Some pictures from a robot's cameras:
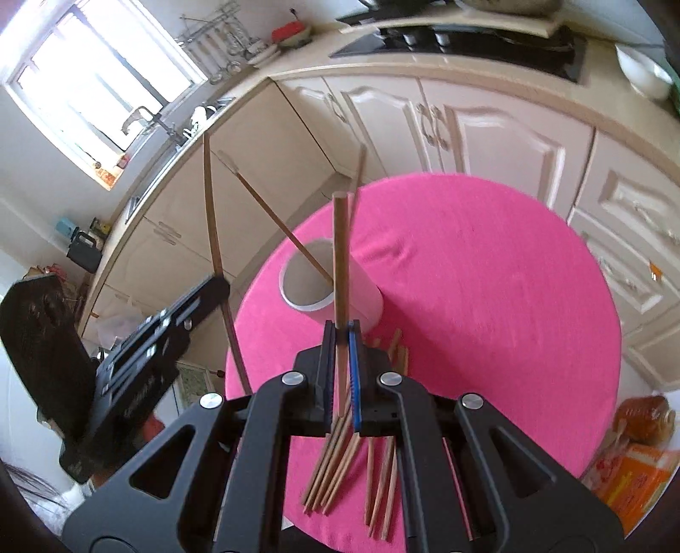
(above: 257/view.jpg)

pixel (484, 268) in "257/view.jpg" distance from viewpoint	28.5 cm
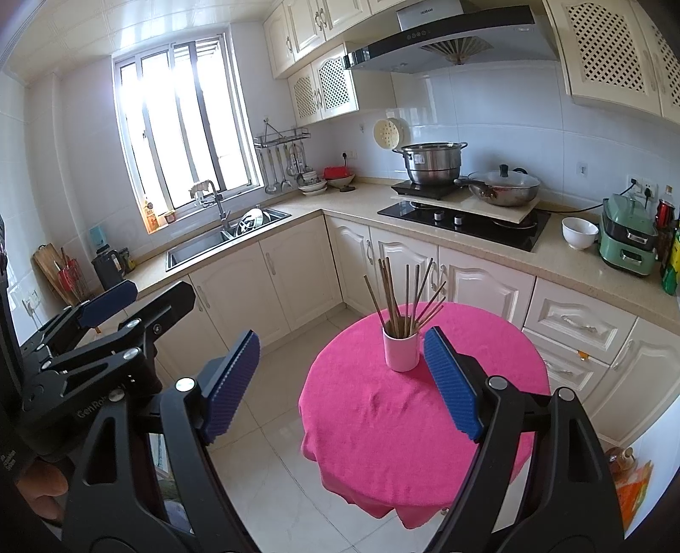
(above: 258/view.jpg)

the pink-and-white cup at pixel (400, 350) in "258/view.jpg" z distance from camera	52.1 cm
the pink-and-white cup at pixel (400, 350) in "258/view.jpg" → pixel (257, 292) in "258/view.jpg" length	109.9 cm
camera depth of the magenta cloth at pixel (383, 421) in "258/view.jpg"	44.7 cm
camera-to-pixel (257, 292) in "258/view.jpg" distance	143.6 cm
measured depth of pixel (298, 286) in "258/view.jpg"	160.0 cm
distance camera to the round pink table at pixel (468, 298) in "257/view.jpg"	27.9 cm
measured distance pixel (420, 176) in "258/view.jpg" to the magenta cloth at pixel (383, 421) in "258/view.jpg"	101.1 cm
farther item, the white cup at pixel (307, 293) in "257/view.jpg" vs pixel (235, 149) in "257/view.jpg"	pixel (235, 149) in "257/view.jpg"
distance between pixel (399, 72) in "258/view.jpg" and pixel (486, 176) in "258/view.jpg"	79.2 cm
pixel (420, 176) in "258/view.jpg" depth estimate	111.3 cm
